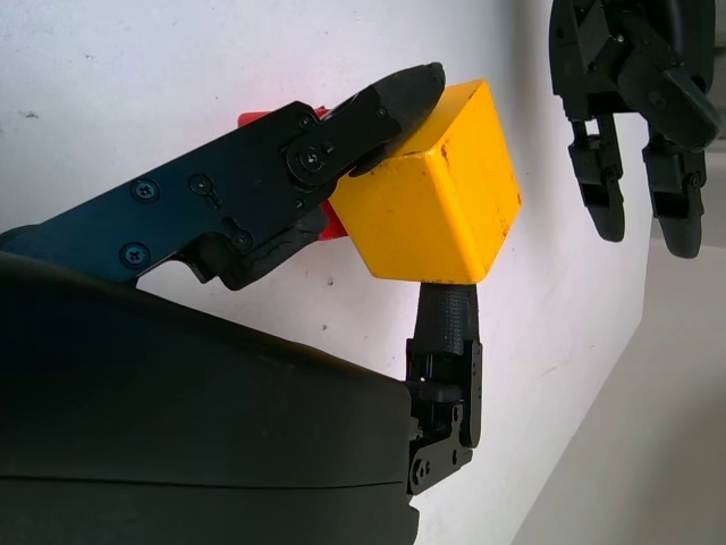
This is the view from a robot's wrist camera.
Looking at this photo, what's the depth of the spot at (575, 503) in metres? Tell me briefly. Around 0.841 m.
Distance of the spot at (142, 99) from the lens in metres? Answer in a sentence. I'd say 0.162 m.
Is the spot at (545, 239) at a shallower depth than the spot at (670, 302)? Reply YES or NO. YES.
Next, the distance between the spot at (280, 283) and the spot at (670, 302). (Unit: metres) Answer in a sentence. The distance is about 1.204 m.
Let me know the depth of the spot at (280, 283). (Unit: metres) Tell me briefly. Close to 0.231 m.
